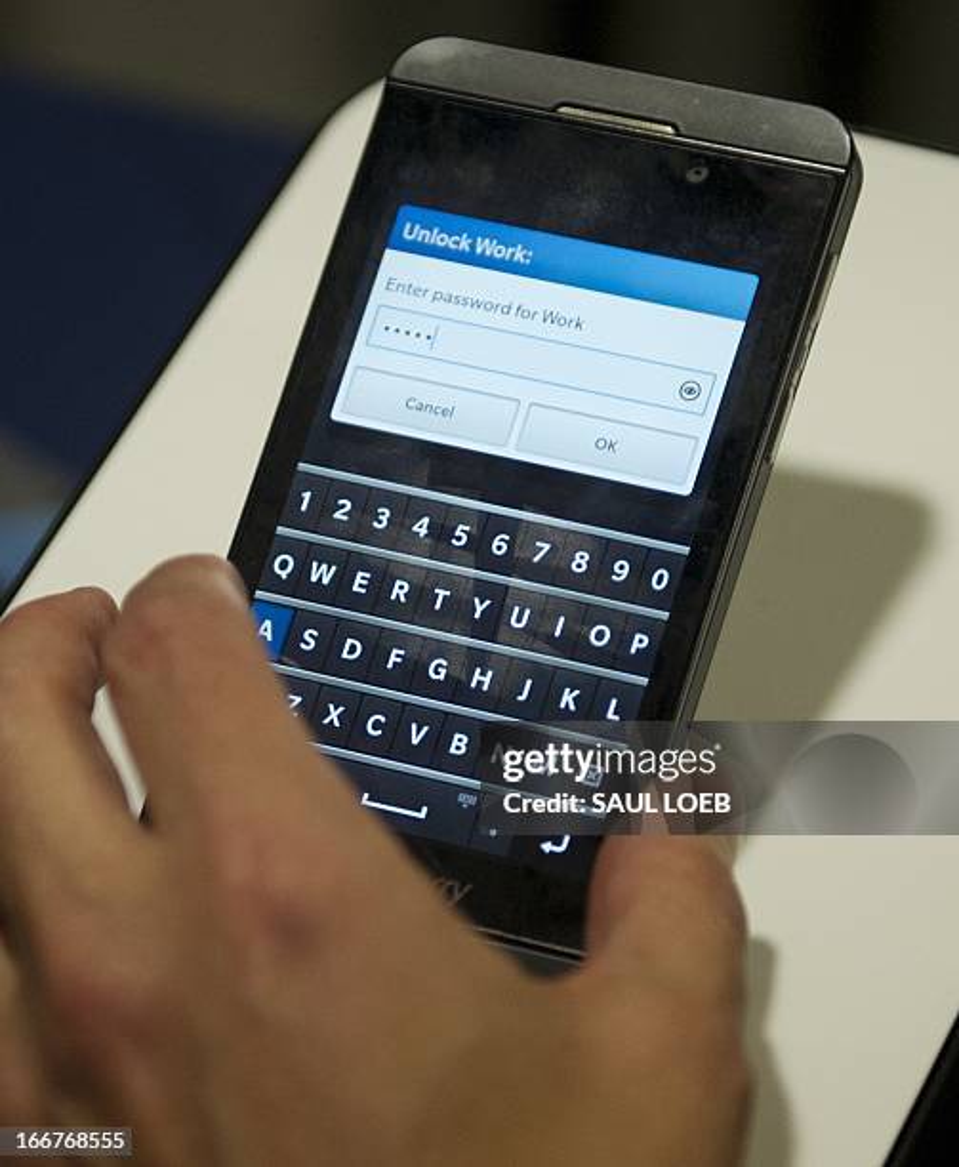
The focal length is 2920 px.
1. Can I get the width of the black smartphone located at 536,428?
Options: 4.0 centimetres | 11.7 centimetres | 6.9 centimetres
6.9 centimetres
